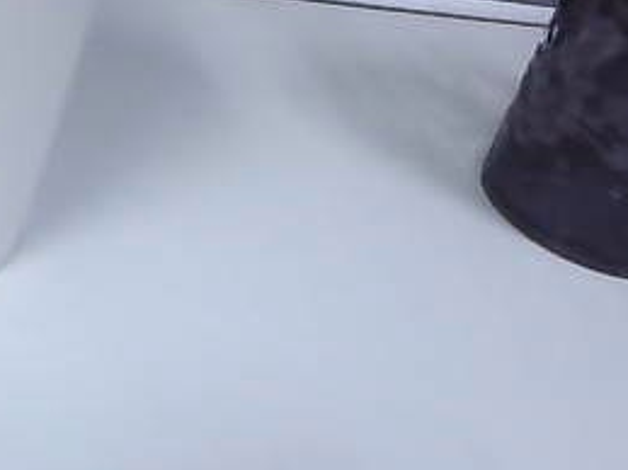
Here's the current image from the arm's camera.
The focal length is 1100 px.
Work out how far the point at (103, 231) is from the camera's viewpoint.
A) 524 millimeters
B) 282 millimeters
B)

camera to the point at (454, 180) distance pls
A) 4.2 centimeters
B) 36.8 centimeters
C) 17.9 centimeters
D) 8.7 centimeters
B)

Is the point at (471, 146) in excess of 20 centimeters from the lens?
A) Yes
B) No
A)

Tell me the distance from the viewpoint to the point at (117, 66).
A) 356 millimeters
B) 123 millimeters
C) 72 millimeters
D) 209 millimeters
A)

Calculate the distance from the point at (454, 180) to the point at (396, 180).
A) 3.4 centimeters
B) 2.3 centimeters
B)

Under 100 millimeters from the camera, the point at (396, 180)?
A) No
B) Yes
A)

